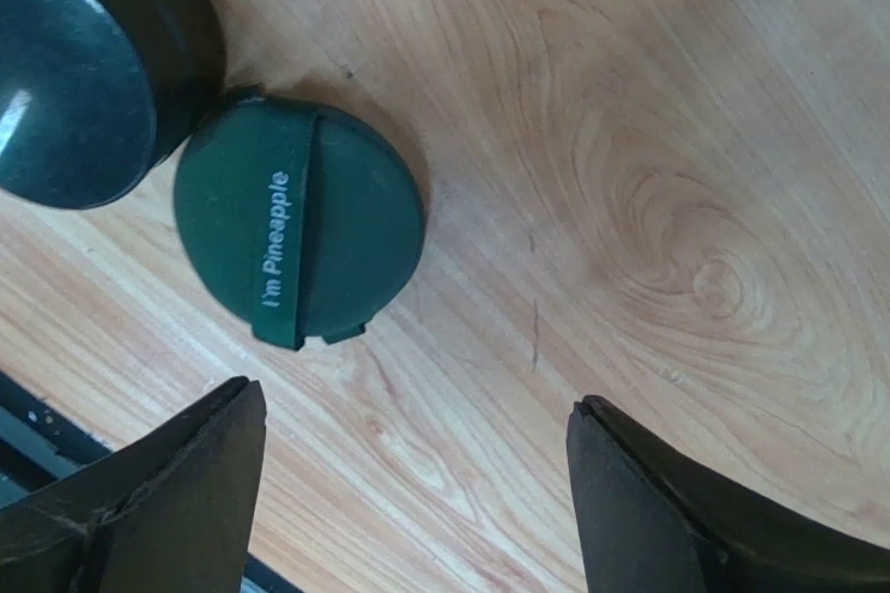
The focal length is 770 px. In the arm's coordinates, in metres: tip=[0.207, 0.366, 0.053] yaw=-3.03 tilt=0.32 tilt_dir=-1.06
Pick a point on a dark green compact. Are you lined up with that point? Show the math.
Dark green compact: pixel (301, 219)
Spot straight below the gripper: (434, 304)
Gap right in the image ≈ -0.024 m
Gap up in the image ≈ 0.030 m
Image right, in the arm's axes = (cos(yaw), sin(yaw)) = (cos(-3.03), sin(-3.03)) = (-0.994, -0.111)
Image up, in the arm's axes = (-sin(yaw), cos(yaw)) = (0.111, -0.994)
Move = gap right × image right + gap up × image up = -0.024 × (-0.994, -0.111) + 0.030 × (0.111, -0.994) = (0.027, -0.027) m
Goal = tip + move = (0.207, 0.366) + (0.027, -0.027) = (0.234, 0.339) m
Length of the move = √(0.027² + (-0.027)²) = 0.038 m
Lined up (within 0.02 m)? 0.038 ≥ 0.02, so no
